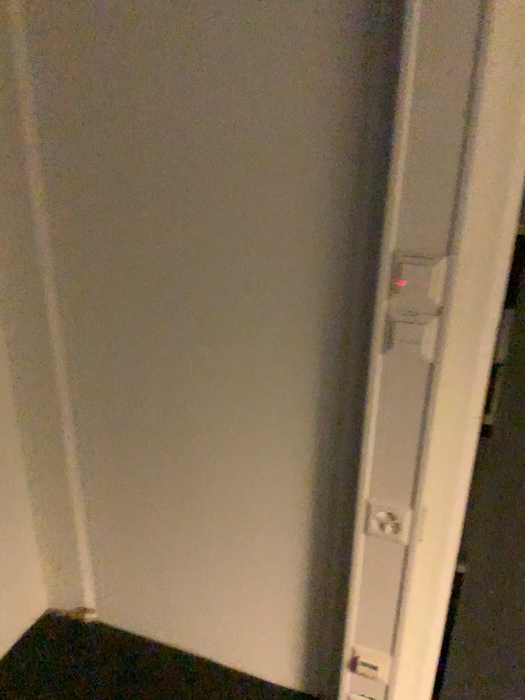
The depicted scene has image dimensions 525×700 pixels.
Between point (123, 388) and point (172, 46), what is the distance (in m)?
0.75

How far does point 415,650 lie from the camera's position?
1357mm

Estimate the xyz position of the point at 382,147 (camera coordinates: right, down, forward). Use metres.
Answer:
(0.21, -0.33, 1.00)

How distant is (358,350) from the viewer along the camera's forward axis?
114 cm

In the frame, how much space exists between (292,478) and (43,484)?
0.72 meters

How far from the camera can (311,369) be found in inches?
47.8

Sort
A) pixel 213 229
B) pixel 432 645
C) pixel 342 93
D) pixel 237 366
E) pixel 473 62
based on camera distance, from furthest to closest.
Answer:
pixel 432 645 → pixel 237 366 → pixel 213 229 → pixel 342 93 → pixel 473 62

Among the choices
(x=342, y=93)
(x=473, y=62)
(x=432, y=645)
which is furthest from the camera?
(x=432, y=645)

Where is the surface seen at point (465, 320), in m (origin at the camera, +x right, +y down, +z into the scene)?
(0.36, -0.04, 1.03)

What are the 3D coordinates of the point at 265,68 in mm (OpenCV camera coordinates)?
(7, -487, 1037)

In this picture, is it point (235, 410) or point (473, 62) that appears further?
point (235, 410)

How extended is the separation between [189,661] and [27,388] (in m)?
0.89

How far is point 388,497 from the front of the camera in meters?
1.15

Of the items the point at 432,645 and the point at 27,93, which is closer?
the point at 27,93

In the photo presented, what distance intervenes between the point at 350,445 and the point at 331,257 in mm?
392

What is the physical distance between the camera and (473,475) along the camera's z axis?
1256 millimetres

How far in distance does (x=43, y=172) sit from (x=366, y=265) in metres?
0.73

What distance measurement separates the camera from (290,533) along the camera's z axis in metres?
1.38

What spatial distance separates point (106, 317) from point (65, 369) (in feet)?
0.66

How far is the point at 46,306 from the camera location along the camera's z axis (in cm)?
139

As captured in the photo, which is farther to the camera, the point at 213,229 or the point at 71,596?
the point at 71,596

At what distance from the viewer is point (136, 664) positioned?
164 cm

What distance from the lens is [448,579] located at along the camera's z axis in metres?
1.32
